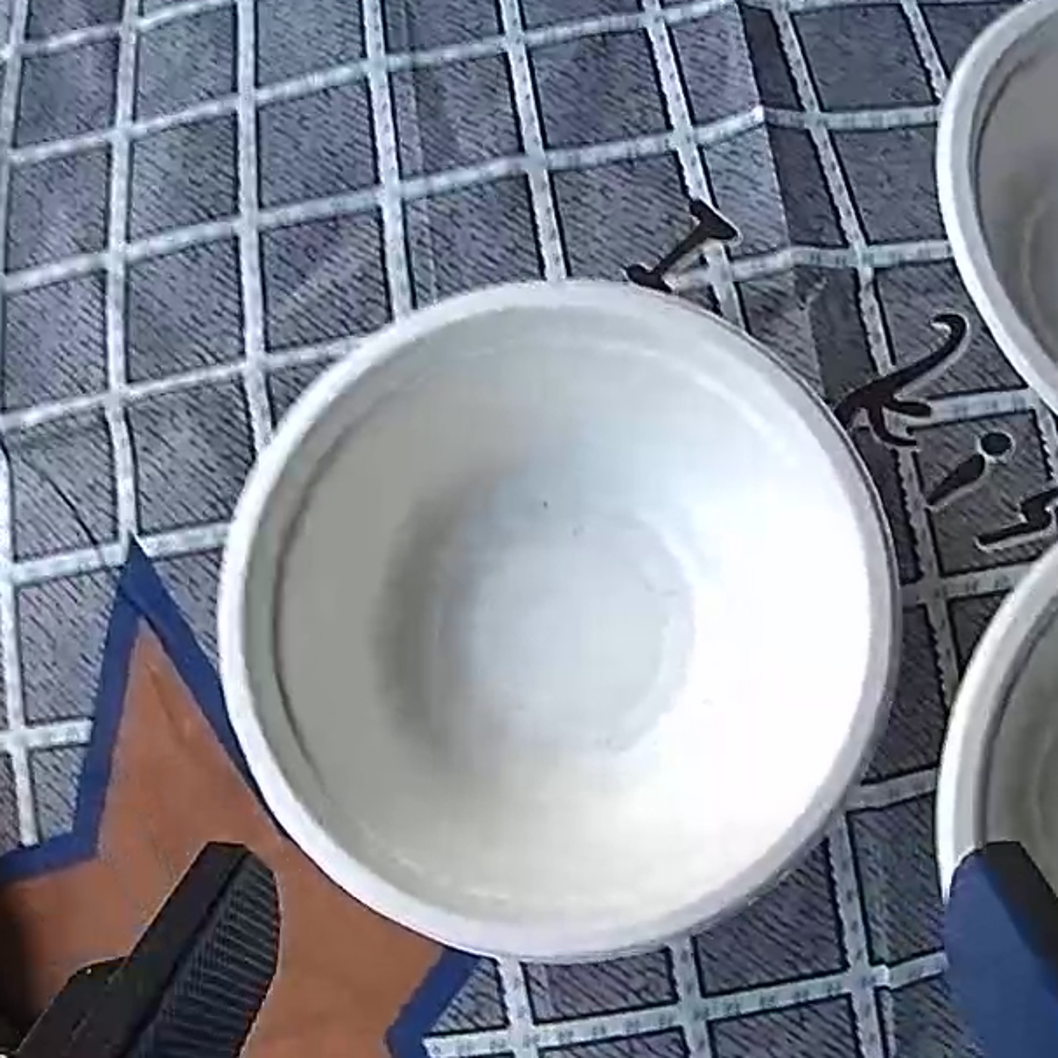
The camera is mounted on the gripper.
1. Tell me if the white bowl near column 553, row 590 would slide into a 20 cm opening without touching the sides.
yes
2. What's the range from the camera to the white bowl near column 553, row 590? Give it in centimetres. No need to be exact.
23 cm
